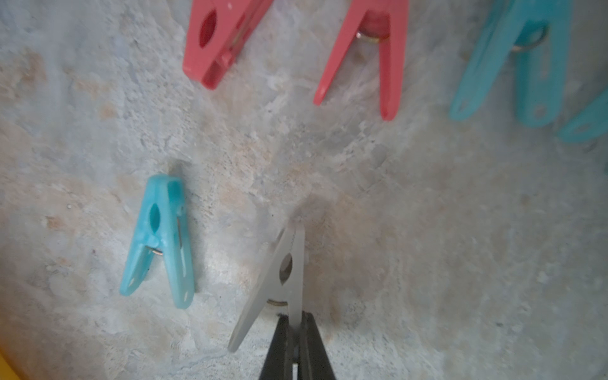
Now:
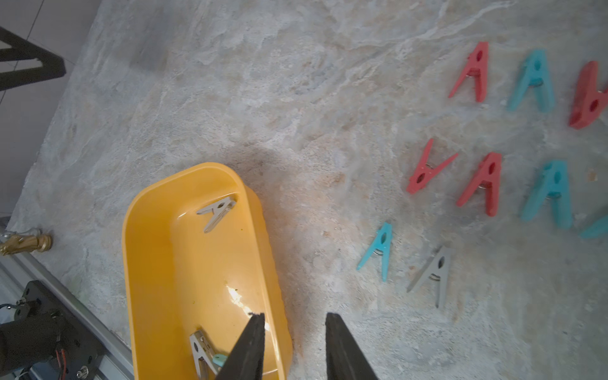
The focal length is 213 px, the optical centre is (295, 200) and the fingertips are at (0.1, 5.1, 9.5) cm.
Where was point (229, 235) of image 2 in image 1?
out of view
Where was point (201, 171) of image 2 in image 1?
out of view
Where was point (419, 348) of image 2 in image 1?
out of view
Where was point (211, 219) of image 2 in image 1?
out of view
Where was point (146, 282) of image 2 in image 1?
out of view
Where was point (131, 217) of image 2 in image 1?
out of view
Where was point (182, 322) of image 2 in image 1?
out of view
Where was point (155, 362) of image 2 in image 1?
out of view
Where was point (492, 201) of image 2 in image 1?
[390, 79]
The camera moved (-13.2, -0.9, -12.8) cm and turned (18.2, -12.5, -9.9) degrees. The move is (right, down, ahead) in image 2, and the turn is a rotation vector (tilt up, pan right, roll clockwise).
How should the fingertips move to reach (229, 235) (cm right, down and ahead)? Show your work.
Same point in image 1: out of view, so can't triangulate
Depth ≈ 27.8 cm
Right of the camera ≈ -8.5 cm
Down from the camera ≈ 4.3 cm
Offset = (right, down, depth) − fingertips = (-8.5, 4.3, 27.8) − (0.1, 5.1, 9.5) = (-8.6, -0.8, 18.3) cm
Would closing now pinch that exact spot? no
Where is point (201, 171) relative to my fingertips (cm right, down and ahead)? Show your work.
Same point in image 1: out of view, so can't triangulate
Depth ≈ 23.6 cm
Right of the camera ≈ -10.3 cm
Down from the camera ≈ -2.9 cm
Offset = (right, down, depth) − fingertips = (-10.3, -2.9, 23.6) − (0.1, 5.1, 9.5) = (-10.4, -8.0, 14.1) cm
Would closing now pinch that exact spot? no
